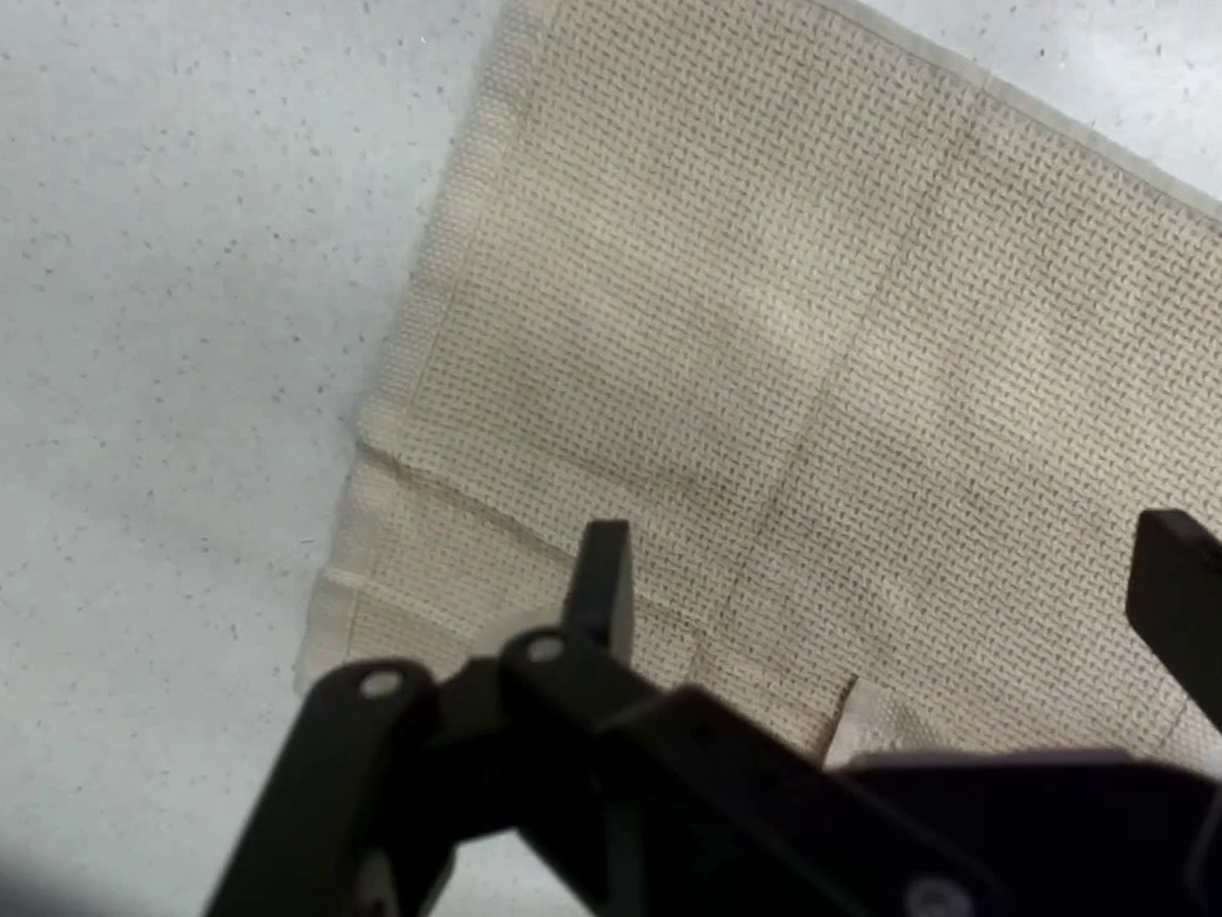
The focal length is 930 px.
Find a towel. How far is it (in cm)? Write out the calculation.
Location: (828, 345)
Opposite edges: (868, 686), (956, 58)
Span in pixels = sqrt((956 - 868)^2 + (686 - 58)^2) = 634 px
Real span ≈ 23.4 cm
Depth = focal length * real span / span in pixels = 930 * 23.4 / 634 = 34.3 cm
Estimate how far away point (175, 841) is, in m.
0.433
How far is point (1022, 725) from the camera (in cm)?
36.6
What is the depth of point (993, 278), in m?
0.326
